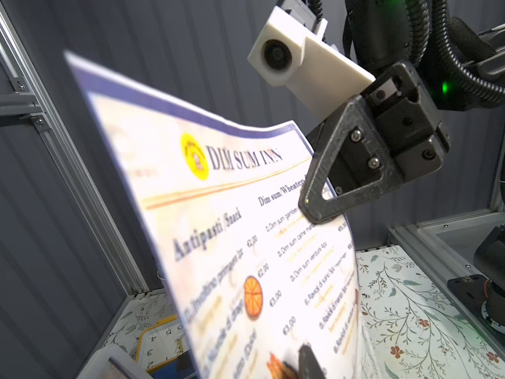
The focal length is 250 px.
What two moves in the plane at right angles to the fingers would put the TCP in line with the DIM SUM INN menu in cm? 0.5 left; 2.5 up
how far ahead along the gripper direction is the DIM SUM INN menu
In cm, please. 1.7
